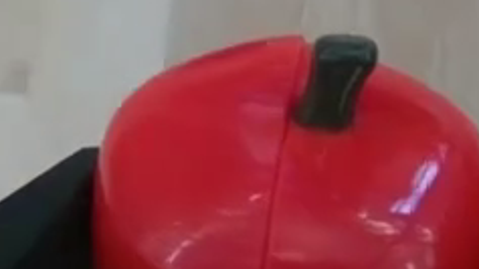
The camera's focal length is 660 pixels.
If something struck the dark stem at (344, 55) on its right as seen in the photo, would the dark stem at (344, 55) move toward the edge or the middle of the frame?
=> the middle
If the picture were mirrored top-to-bottom, would the dark stem at (344, 55) then sit nearer the top edge than the red fruit at (296, 181)?
=> no
Which side edge of the image, right or left, would the dark stem at (344, 55) reach if pushed sideways along the longest route out?
=> left
